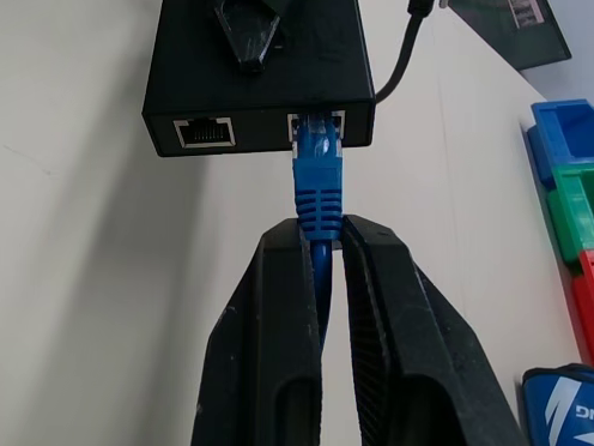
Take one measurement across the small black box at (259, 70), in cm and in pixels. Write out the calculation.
Actual size ≈ 5.4 cm
Endpoints: (150, 77), (368, 64)
Apparent size = sqrt((368 - 150)^2 + (77 - 64)^2) = 218 px
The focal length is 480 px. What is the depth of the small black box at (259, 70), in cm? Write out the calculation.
Depth = focal length * actual size / apparent size = 480 * 5.4 / 218 = 11.9 cm
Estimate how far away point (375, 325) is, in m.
0.067
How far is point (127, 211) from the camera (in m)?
0.216
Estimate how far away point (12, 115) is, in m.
0.202
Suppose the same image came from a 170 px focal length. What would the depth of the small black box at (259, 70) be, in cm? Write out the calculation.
Depth = focal length * actual size / apparent size = 170 * 5.4 / 218 = 4.2 cm
